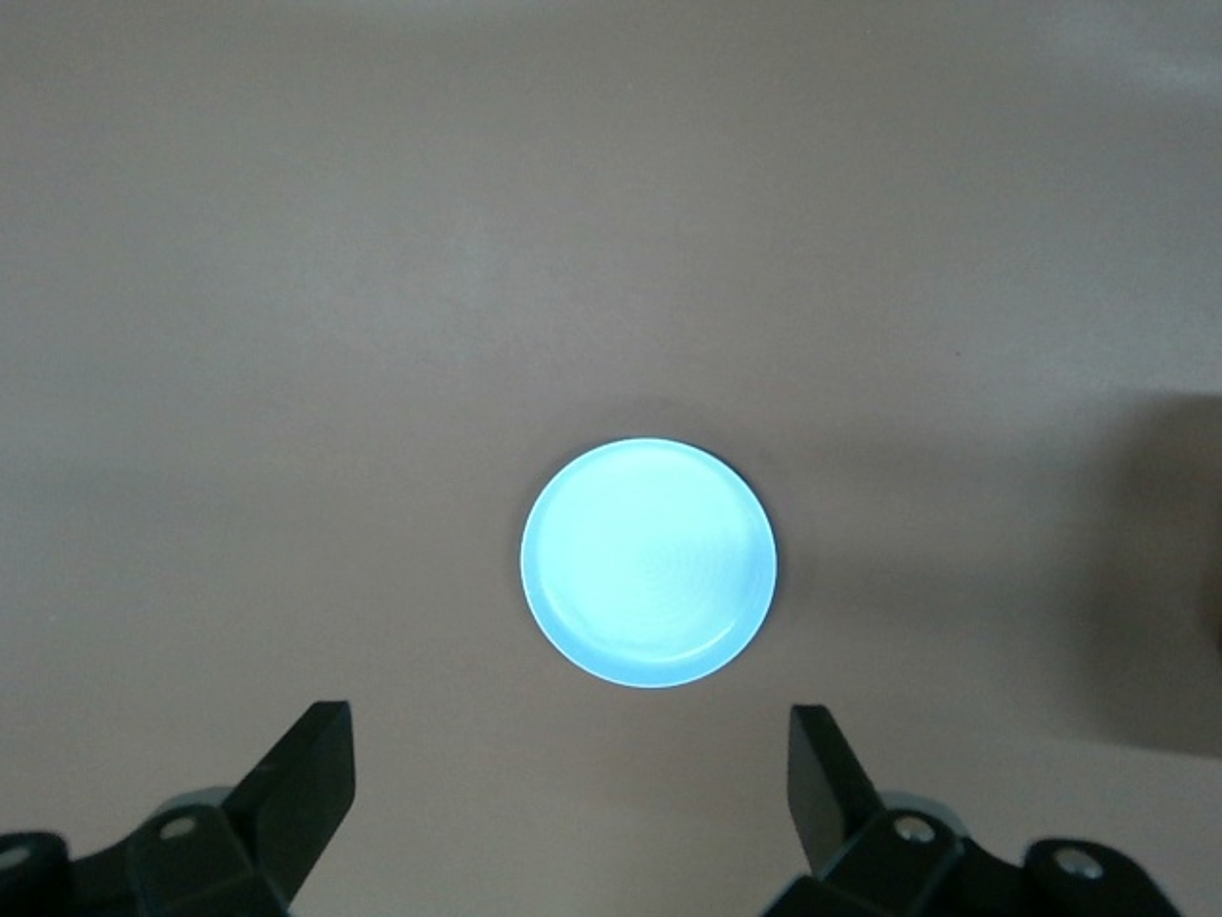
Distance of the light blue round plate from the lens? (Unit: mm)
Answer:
I'd estimate 551 mm.
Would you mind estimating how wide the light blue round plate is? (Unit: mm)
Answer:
I'd say 186 mm.
